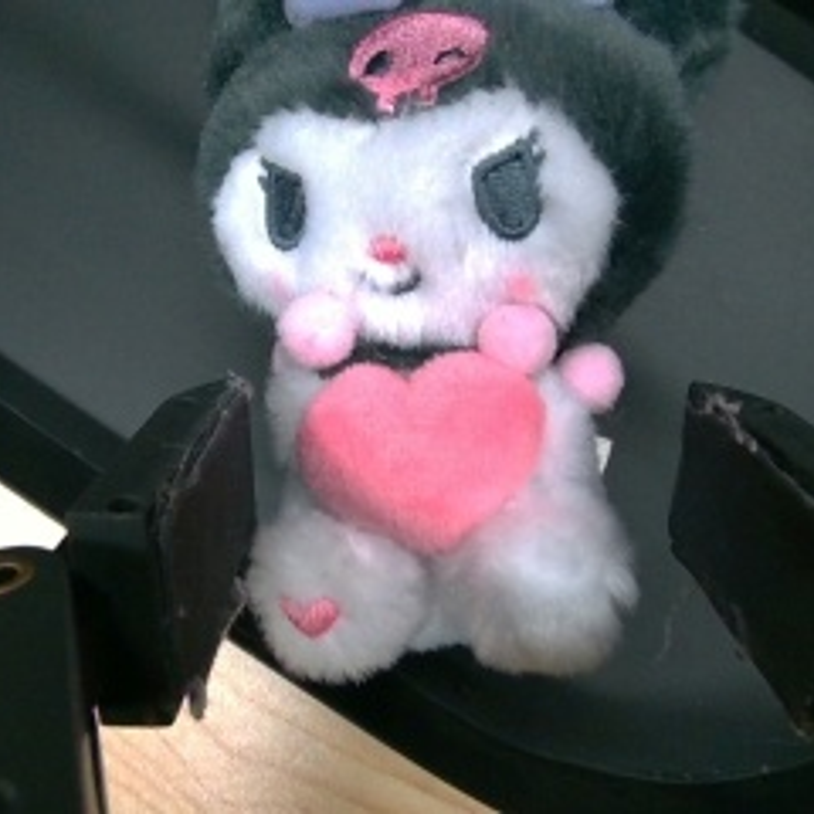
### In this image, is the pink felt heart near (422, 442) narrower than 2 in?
yes

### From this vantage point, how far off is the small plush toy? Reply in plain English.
It's about 3.7 in away.

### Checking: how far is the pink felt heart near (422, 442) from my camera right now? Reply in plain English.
Somewhere near 3.6 in.

